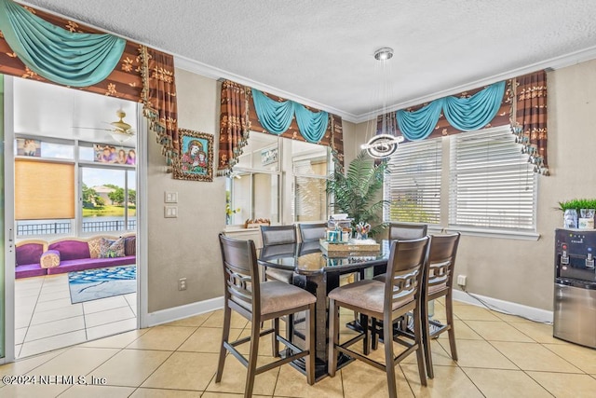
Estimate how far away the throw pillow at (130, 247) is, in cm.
580.1
